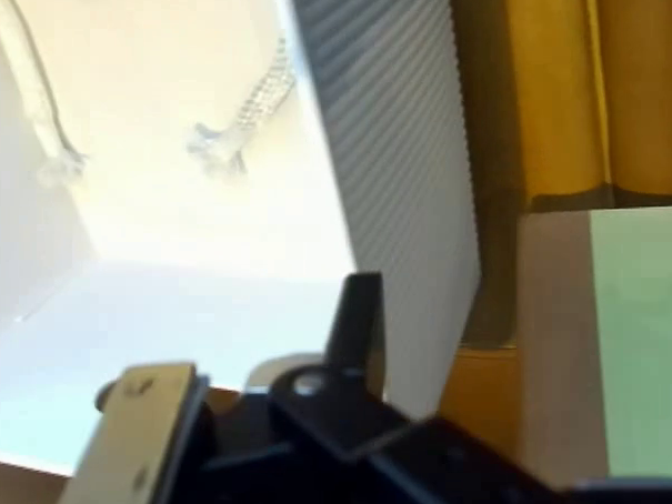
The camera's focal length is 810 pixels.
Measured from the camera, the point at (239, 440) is 11.6 cm away.
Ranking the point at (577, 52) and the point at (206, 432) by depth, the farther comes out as the point at (577, 52).
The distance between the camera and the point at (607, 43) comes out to 36.0 cm.
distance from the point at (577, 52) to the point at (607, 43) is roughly 1.5 cm
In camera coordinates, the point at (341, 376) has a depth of 11.8 cm.
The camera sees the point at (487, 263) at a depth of 43.6 cm.
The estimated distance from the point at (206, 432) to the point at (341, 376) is 1.9 cm.
